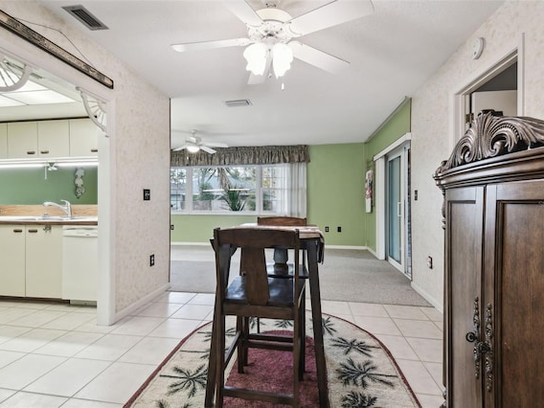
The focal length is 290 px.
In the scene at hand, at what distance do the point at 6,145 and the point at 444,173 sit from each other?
4601mm

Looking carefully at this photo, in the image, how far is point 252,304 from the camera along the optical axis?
1.36 m

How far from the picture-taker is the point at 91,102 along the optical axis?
2.44 meters

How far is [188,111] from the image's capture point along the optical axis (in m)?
4.21

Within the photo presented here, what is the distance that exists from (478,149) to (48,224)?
3.52 meters

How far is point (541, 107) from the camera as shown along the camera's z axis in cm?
167

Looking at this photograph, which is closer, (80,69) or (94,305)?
(80,69)

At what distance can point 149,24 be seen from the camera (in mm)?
2109

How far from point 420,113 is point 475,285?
3.04 metres

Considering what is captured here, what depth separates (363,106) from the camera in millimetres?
4050

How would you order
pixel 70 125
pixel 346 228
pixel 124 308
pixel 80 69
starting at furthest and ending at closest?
pixel 346 228
pixel 70 125
pixel 124 308
pixel 80 69

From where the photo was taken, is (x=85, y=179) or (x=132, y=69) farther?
(x=85, y=179)

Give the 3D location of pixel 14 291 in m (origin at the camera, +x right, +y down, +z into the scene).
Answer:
(-2.68, 0.91, 2.97)

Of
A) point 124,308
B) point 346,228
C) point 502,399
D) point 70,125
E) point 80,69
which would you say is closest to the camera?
point 502,399

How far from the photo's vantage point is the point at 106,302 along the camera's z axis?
247cm

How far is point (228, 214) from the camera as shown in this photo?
6.89m

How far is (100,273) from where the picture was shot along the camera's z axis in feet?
8.18

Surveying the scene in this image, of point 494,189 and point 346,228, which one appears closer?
point 494,189

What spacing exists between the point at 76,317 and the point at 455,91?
3.95 m

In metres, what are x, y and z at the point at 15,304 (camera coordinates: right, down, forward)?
(-2.65, 1.03, 2.95)

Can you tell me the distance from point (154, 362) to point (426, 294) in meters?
2.71

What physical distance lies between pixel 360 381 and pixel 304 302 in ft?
1.82

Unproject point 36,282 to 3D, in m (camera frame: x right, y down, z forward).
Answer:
(-2.42, 0.80, 2.94)
